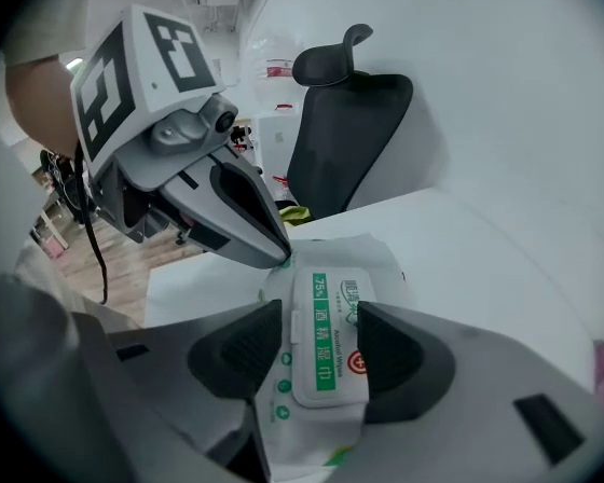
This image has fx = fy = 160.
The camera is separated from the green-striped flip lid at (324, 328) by 11 cm.
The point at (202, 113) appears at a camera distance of 8 cm.
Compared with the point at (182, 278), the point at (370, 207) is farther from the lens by 10 cm.
